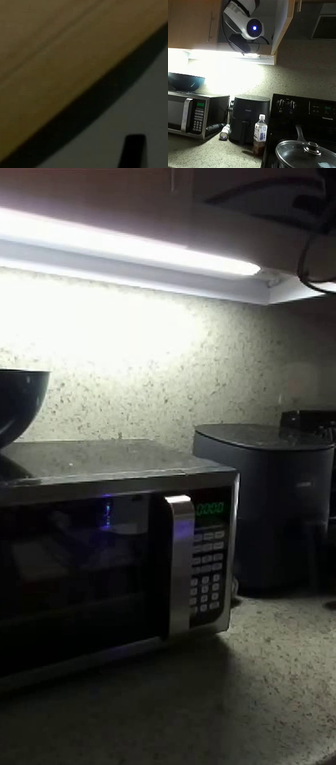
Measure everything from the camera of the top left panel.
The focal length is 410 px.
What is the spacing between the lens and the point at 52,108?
11.8 centimetres

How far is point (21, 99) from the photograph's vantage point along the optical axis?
0.372 feet

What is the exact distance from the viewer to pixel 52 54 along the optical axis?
11.2 centimetres

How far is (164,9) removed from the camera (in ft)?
0.39

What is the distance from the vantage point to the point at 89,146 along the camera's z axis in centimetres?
43.5

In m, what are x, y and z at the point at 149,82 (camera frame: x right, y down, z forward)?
(0.069, -0.002, 0.437)

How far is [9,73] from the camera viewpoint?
110 mm

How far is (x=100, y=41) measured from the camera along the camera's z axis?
4.54 inches

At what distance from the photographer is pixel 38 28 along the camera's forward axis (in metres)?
0.11

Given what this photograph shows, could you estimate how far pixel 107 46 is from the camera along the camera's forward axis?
0.383 feet
